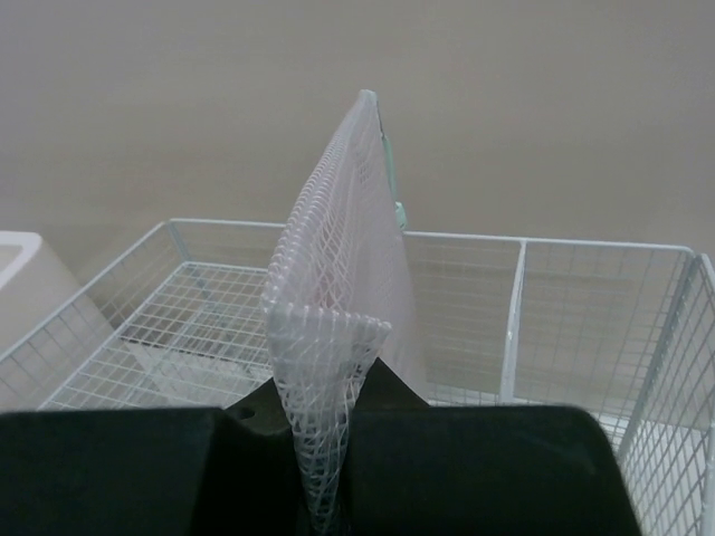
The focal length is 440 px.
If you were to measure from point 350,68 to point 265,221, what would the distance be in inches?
6.97

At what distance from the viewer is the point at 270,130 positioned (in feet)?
1.185

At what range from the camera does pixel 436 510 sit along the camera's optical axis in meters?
0.029

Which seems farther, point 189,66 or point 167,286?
point 167,286

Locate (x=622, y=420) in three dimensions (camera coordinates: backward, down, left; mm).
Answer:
(-397, 136, -239)

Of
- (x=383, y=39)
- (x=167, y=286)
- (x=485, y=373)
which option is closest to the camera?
(x=383, y=39)

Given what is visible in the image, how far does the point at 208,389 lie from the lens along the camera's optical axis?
1.649ft

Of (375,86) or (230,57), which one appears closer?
(375,86)

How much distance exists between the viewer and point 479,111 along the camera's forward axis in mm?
294

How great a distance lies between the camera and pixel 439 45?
0.276 meters

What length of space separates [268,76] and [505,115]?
0.575 feet

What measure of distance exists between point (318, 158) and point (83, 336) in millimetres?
229

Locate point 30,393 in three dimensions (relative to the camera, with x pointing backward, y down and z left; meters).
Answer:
(-0.300, 0.084, 0.226)

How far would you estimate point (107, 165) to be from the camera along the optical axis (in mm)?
460

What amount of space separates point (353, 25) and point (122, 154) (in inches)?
11.21

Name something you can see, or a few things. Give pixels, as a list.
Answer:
- pouch (336, 289)
- rack (514, 324)

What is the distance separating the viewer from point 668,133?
26.3cm

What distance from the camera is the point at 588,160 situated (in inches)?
11.40
